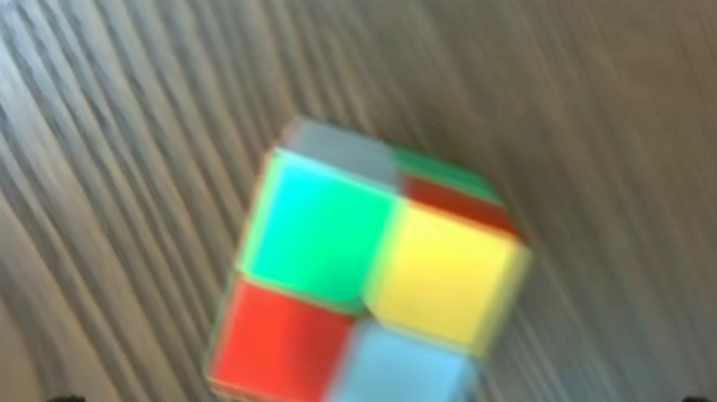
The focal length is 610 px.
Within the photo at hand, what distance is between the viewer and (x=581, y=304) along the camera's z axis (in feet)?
0.556

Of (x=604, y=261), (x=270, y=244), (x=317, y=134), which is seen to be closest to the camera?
(x=270, y=244)

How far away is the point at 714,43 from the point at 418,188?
91 mm

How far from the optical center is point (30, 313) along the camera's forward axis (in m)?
0.173

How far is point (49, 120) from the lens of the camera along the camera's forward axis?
0.520 feet

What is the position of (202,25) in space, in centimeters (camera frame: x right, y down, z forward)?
(-3.8, -4.3, 15.1)

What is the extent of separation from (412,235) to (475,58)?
0.196ft

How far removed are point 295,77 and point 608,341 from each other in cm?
11.6

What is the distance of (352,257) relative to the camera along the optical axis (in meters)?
0.117

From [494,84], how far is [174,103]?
3.22 inches

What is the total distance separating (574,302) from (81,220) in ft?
0.454

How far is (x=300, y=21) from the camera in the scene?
0.494 feet

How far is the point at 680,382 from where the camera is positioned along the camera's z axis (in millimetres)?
176

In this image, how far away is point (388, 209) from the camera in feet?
0.374

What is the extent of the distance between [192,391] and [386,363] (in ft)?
0.271

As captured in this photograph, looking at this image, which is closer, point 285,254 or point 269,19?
point 285,254

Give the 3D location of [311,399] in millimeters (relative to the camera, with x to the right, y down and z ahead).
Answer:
(-10, 41, 125)

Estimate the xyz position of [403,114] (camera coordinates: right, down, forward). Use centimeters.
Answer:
(1.2, -2.2, 15.6)

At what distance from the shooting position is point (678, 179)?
0.159 metres

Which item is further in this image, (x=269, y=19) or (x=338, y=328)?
(x=269, y=19)

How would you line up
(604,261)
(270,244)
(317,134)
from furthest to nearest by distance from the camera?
(604,261) → (317,134) → (270,244)

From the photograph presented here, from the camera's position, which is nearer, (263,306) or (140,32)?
(263,306)

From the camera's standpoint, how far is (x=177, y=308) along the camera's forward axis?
172 millimetres
